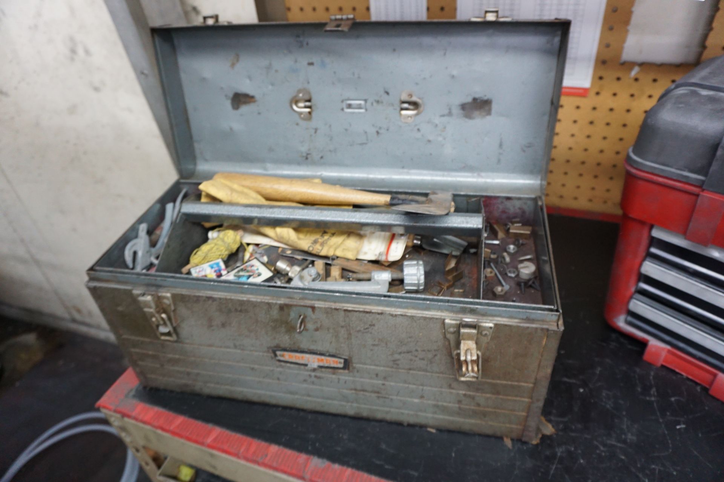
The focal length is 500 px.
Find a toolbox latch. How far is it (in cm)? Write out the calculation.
Pixel: (468, 345)
Opposite edges: (467, 319), (468, 381)
Size in pixels = sqrt((468 - 467)^2 + (381 - 319)^2) = 62 px
Actual size: about 5.8 cm
Distance from the camera = focal length * actual size / size in pixels = 500 * 5.8 / 62 = 46.8 cm
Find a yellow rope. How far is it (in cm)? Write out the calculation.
Pixel: (217, 248)
Opposite edges: (189, 262), (239, 236)
Size in pixels = sqrt((239 - 189)^2 + (262 - 236)^2) = 56 px
Actual size: about 7.1 cm
Distance from the camera = focal length * actual size / size in pixels = 500 * 7.1 / 56 = 63.4 cm
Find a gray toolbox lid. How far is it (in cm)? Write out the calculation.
Pixel: (373, 70)
Opposite edges: (165, 96), (556, 107)
Size in pixels = sqrt((556 - 165)^2 + (107 - 96)^2) = 391 px
Actual size: about 50.4 cm
Distance from the camera = focal length * actual size / size in pixels = 500 * 50.4 / 391 = 64.5 cm
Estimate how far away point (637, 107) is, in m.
0.665
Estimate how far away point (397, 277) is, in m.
0.577
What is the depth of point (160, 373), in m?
0.619
